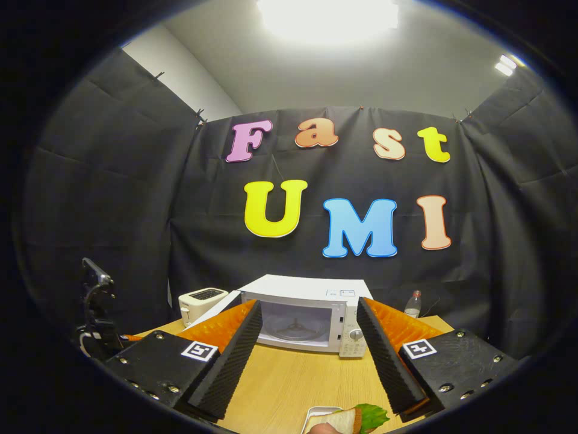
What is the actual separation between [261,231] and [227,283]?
0.343 meters

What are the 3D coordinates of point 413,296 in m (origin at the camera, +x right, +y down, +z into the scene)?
(0.433, 0.321, 0.526)

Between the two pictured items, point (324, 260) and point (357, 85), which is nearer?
point (324, 260)

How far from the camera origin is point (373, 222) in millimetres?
794

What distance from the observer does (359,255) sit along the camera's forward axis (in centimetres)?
77.5

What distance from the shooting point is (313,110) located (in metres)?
1.018

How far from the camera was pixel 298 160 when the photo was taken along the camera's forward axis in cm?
94.9

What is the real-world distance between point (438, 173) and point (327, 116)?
0.724 metres

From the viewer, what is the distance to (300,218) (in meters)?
0.872

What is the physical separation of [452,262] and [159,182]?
63.07 inches

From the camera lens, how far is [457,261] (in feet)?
2.067

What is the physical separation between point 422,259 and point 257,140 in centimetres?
110.0

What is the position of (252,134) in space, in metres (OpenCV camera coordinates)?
(-0.228, -0.562, 1.054)

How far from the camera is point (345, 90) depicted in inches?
74.51

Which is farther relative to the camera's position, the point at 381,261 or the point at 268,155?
the point at 268,155

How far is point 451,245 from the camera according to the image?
662 millimetres

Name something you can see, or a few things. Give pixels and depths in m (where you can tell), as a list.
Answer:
- counter (294, 380)
- dark stand (95, 313)
- toaster (202, 303): 0.546 m
- sandwich (351, 419)
- bottle (413, 304): 0.505 m
- microwave (306, 313)

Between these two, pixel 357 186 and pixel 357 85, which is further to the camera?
pixel 357 85
